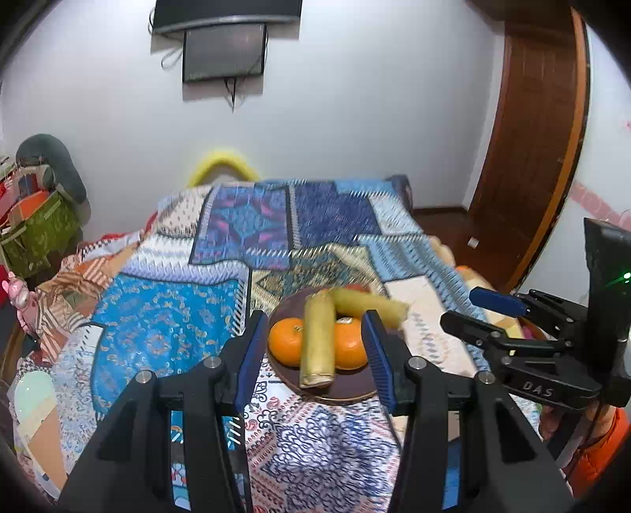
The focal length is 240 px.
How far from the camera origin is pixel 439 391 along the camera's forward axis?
2.33 inches

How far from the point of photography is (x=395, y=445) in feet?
0.664

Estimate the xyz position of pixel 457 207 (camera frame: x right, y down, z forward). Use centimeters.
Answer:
(135.4, -44.5, 202.9)

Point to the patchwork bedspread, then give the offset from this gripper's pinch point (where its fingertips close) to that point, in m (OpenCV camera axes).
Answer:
(166, 316), offset (-0.217, 0.055, 0.163)

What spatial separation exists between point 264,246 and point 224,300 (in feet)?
0.525

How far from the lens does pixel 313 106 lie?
3.743ft

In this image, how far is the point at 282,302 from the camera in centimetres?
35.8

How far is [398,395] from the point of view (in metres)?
0.064

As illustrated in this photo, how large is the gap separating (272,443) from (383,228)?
490 mm

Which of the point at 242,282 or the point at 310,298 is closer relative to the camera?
the point at 310,298

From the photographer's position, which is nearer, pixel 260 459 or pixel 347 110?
pixel 260 459

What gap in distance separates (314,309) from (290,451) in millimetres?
169

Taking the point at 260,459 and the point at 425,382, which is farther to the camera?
the point at 260,459

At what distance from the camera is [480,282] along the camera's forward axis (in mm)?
435

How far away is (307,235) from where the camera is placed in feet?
1.685

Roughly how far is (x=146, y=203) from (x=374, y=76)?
1500 mm

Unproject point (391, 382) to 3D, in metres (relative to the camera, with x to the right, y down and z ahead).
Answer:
(0.025, 0.043, 0.070)

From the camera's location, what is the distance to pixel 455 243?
5.407 feet
